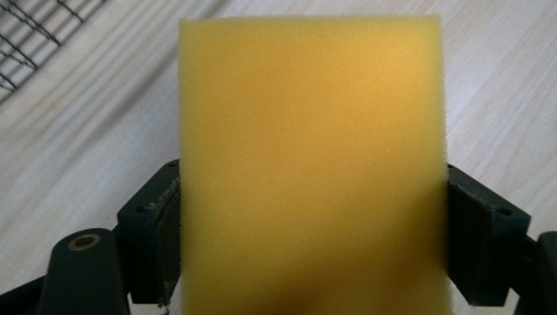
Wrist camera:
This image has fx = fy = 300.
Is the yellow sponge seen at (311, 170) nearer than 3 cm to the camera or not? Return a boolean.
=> False
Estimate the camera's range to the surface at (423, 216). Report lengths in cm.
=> Approx. 7.8 cm.
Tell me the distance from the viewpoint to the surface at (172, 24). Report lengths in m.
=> Approx. 0.129 m.
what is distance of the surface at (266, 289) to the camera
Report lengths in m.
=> Approx. 0.077 m.
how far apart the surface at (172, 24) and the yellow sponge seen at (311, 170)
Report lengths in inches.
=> Approx. 3.8 in.
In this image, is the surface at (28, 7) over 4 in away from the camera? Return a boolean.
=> True
